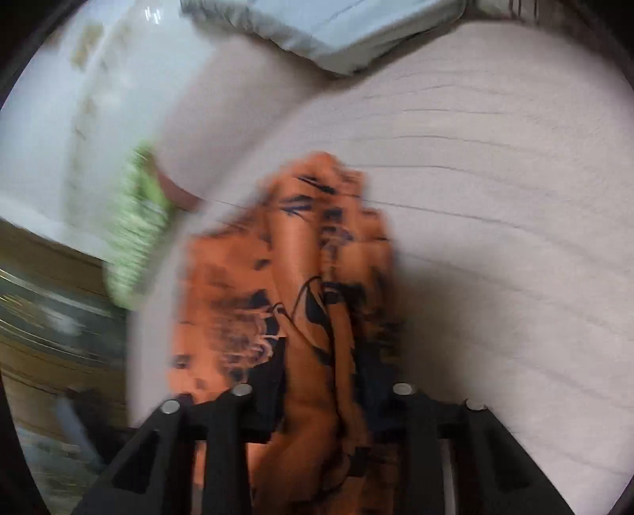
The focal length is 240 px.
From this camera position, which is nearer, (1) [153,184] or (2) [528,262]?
(2) [528,262]

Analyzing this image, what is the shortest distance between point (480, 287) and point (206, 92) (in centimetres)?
51.7

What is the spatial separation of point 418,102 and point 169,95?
2.542ft

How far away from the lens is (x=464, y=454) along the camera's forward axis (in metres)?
0.049

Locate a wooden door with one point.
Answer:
(47, 309)

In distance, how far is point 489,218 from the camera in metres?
0.104

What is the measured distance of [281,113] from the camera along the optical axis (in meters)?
0.358

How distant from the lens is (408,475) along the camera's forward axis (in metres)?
0.041

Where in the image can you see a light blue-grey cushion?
[337, 28]

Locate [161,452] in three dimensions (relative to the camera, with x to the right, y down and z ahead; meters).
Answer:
(-0.044, 0.048, 0.043)

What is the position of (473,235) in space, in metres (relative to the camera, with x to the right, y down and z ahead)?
(0.080, -0.022, 0.109)

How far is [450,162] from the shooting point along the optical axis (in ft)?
0.421

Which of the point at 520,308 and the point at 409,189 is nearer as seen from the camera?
the point at 520,308

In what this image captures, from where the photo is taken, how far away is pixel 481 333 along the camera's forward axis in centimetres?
9.4

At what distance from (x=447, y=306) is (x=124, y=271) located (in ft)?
2.823

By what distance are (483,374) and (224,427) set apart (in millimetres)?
106

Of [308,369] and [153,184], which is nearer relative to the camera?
[308,369]

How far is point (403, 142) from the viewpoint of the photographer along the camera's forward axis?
16.1 centimetres

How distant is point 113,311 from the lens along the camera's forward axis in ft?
3.124
